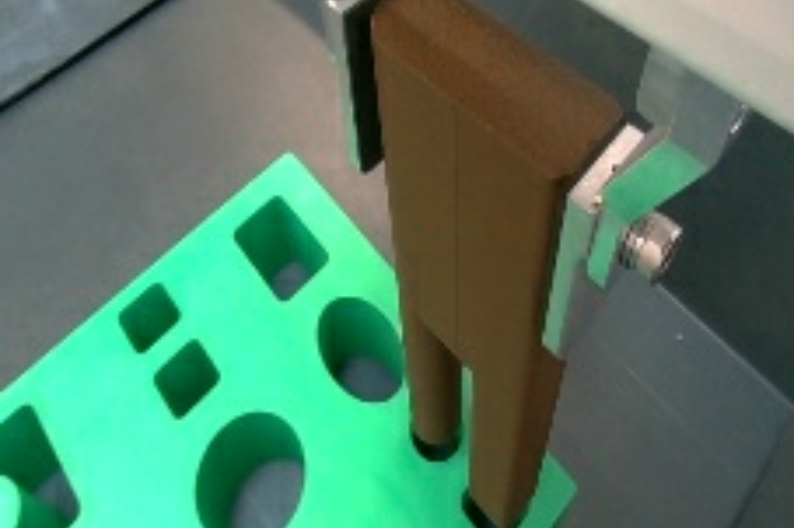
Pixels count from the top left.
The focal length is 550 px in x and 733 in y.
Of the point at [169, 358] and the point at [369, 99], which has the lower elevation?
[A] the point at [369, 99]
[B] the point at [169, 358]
B

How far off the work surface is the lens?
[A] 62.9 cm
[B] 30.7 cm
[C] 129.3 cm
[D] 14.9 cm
B

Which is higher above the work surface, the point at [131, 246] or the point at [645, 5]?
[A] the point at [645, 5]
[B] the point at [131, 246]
A

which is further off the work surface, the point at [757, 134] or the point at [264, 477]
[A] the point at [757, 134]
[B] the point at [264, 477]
A

